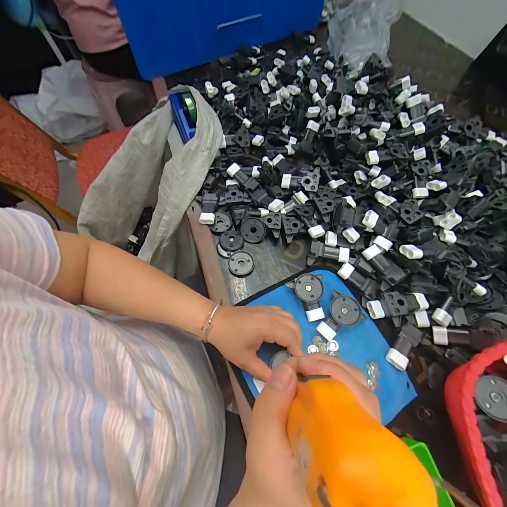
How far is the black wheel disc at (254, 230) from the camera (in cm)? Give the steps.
Edge pixels: (252, 217), (252, 243)
Physical size ≈ 4.5 cm
Size in the image = 243 − 217 = 26 px
Focal length ≈ 230 px
Distance = focal length × physical size / size in the image = 230 × 4.5 / 26 = 39.8 cm
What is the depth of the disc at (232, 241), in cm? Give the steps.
Edge pixels: (218, 241), (243, 241)
Physical size ≈ 4.3 cm
Size in the image = 243 − 218 = 25 px
Distance = focal length × physical size / size in the image = 230 × 4.3 / 25 = 39.6 cm
